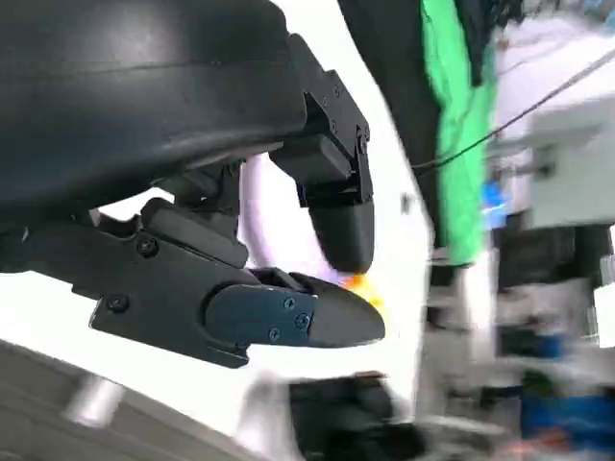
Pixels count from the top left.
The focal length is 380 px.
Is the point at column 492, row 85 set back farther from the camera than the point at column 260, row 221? Yes.
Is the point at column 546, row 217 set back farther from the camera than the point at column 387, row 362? Yes.
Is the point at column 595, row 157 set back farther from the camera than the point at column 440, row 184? Yes.
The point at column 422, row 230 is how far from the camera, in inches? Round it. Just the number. 33
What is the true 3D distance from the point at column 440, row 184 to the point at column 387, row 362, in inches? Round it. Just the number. 15
